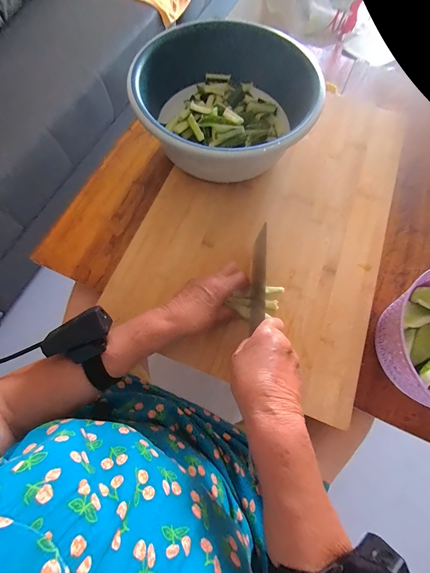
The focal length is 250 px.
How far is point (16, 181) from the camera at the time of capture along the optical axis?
0.73 metres

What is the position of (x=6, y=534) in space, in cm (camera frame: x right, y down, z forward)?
(-12.5, 14.8, 15.1)

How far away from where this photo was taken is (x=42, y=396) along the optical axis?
27.6cm

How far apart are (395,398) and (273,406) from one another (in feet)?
0.85

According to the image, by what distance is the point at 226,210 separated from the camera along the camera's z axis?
44.2 cm

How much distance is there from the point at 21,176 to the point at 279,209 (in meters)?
0.75

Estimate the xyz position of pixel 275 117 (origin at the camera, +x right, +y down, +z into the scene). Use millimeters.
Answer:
(118, -329, 492)

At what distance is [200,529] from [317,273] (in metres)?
0.35

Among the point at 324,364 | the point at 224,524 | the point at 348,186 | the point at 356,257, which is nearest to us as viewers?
the point at 224,524

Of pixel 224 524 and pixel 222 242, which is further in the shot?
pixel 222 242

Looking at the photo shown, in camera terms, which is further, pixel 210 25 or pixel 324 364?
pixel 210 25

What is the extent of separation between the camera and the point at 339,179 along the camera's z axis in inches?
18.46

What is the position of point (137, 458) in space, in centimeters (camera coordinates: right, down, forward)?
(-7.5, 16.6, 24.4)

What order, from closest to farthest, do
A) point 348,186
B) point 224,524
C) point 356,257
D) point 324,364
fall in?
point 224,524 → point 324,364 → point 356,257 → point 348,186

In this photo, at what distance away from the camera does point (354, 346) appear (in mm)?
373

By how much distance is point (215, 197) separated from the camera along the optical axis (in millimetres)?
450

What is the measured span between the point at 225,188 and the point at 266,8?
1.868ft

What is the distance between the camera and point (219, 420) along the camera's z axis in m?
0.40

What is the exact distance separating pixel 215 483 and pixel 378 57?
0.99 meters

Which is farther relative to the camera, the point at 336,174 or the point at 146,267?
the point at 336,174

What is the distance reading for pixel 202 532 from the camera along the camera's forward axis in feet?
0.71

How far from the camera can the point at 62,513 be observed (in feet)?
0.55

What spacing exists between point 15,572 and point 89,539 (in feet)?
0.13
